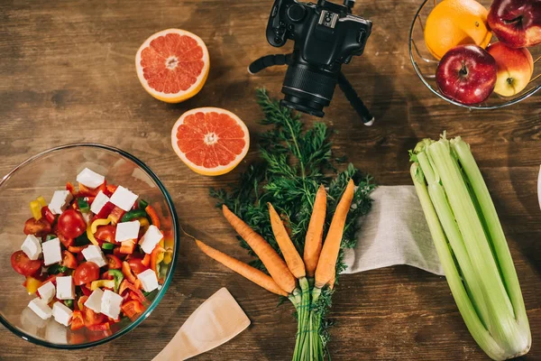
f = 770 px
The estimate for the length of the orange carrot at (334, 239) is 15.1cm.
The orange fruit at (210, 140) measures 11.0cm across.
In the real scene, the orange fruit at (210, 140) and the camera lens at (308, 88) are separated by 16.7cm, point to point.
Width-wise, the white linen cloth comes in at 13.5cm.
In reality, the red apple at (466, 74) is 8.1cm wide.
